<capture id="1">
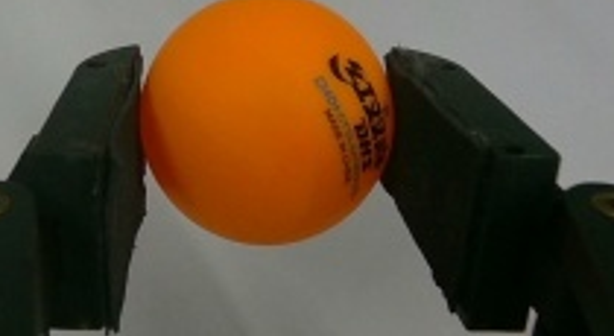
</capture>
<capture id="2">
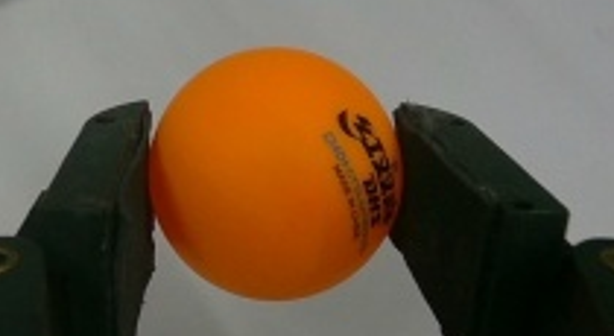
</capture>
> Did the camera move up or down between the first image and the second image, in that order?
up
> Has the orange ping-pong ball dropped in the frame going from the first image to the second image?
yes
